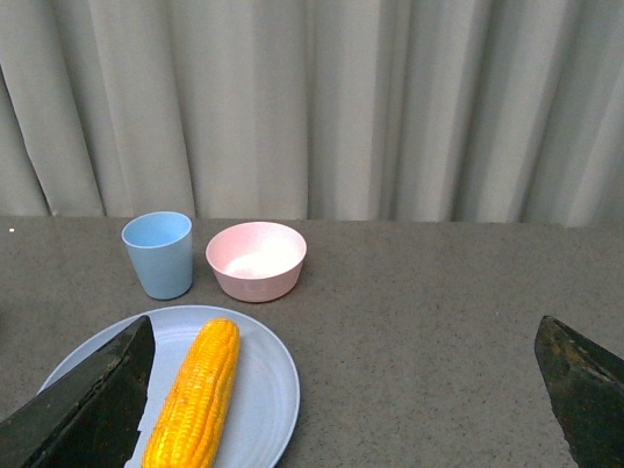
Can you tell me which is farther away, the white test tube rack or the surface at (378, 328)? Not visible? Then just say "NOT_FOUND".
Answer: NOT_FOUND
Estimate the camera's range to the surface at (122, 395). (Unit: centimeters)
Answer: 8.4
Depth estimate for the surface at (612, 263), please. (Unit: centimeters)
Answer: 61.2
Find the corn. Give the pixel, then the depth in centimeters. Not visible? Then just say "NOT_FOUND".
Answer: (194, 404), 35.9 centimetres
